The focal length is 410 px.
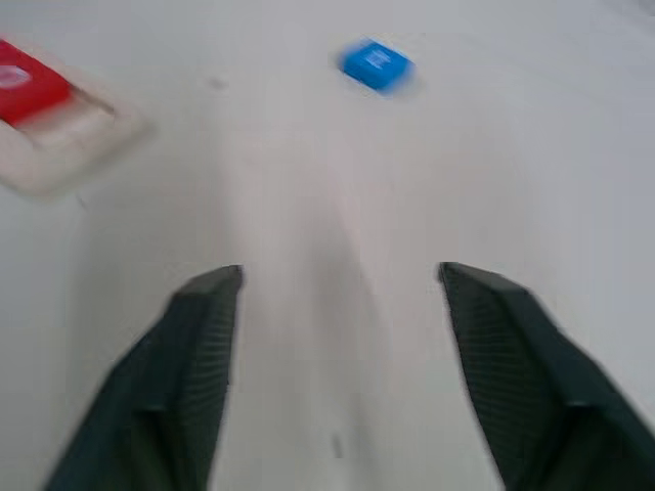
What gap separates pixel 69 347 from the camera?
0.395 feet

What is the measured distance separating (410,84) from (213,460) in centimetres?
21.9

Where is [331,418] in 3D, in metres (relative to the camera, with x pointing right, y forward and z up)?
(0.003, 0.114, -0.049)

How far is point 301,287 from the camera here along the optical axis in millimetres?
140

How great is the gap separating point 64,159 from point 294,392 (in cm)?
13.8

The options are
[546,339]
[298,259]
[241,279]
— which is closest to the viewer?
[546,339]

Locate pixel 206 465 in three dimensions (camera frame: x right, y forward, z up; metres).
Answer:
(-0.020, 0.071, -0.039)

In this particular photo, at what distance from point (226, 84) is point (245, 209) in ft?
0.288

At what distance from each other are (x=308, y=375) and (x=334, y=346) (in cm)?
1.3

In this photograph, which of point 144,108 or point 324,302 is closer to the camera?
point 324,302

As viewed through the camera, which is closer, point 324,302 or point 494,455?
point 494,455

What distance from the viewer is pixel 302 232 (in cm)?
15.9

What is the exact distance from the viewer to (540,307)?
72 millimetres

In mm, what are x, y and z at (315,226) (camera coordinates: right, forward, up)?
(-2, 162, 7)

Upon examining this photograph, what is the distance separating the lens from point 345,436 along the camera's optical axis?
0.112 meters

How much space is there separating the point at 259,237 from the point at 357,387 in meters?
0.066

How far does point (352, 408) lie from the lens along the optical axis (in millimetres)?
116

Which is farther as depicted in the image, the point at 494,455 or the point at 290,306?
the point at 290,306

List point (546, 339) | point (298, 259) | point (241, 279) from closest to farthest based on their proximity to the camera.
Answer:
point (546, 339) < point (241, 279) < point (298, 259)

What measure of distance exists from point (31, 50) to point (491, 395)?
0.255 meters

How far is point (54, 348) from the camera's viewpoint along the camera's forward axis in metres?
0.120

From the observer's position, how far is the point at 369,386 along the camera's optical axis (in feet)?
0.392

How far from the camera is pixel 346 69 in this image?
23.1 cm
